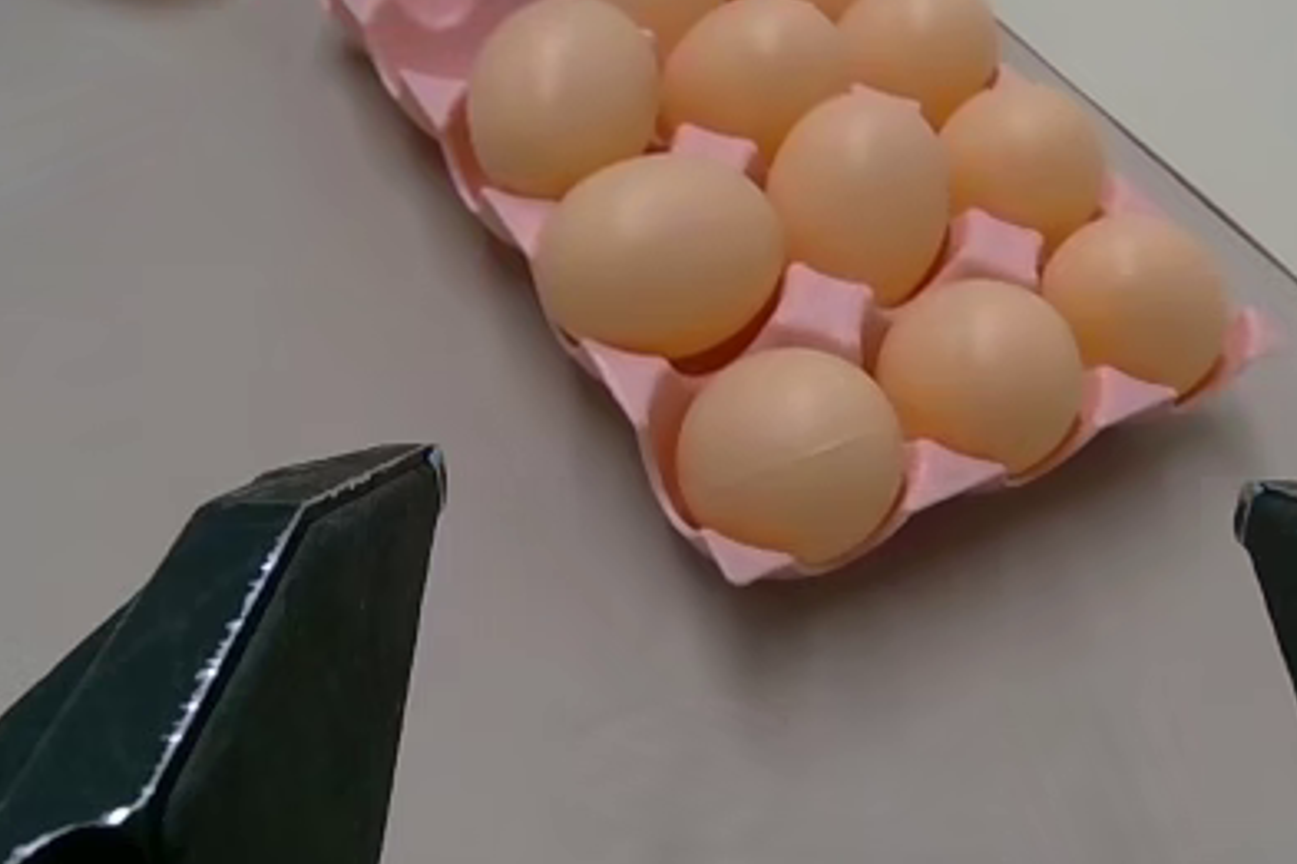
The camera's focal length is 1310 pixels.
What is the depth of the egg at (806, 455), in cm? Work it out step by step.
Physical span: about 4.0 cm
Endpoints: (685, 415), (901, 487)
Span in pixels = sqrt((901 - 685)^2 + (487 - 415)^2) = 228 px
Distance = focal length * physical span / span in pixels = 1310 * 4.0 / 228 = 23.0 cm
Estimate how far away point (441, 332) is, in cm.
28.5
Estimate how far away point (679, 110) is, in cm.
28.8
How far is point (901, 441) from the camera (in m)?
0.228
